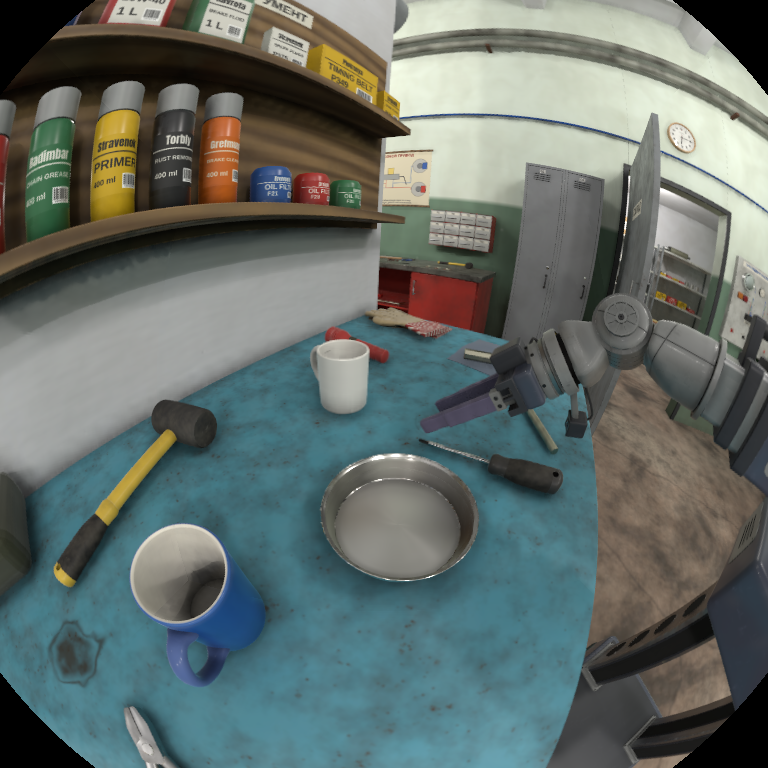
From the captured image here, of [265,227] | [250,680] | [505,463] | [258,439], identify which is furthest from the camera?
[265,227]

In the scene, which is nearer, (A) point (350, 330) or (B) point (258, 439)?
(B) point (258, 439)

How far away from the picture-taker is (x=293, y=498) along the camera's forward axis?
0.300 meters

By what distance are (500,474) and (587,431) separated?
9.42 inches

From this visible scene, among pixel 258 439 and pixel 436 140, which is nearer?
pixel 258 439

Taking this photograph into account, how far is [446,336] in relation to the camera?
0.789 m

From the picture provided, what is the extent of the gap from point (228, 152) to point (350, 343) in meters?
0.366

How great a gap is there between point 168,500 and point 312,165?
0.687m

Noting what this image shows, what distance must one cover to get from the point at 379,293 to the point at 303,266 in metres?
2.172

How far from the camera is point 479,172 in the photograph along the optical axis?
6.647 ft

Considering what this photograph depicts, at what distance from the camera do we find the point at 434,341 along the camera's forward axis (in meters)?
0.748

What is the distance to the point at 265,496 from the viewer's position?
0.297 meters

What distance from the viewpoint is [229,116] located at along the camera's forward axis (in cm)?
24.5

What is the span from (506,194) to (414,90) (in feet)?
4.968

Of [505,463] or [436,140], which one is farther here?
[436,140]

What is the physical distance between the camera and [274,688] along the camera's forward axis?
0.121 meters

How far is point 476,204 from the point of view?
7.177ft

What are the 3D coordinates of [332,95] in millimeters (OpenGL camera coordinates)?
(-103, 577, -366)

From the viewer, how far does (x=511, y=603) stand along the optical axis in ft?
0.641

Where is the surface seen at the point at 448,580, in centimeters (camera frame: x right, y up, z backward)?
(6.0, -18.4, -22.3)

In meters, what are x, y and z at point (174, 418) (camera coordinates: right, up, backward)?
(-0.286, -0.047, -0.321)

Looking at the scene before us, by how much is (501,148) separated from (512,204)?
0.559 metres

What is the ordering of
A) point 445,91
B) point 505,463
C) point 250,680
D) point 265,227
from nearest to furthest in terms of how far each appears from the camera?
point 250,680
point 505,463
point 265,227
point 445,91
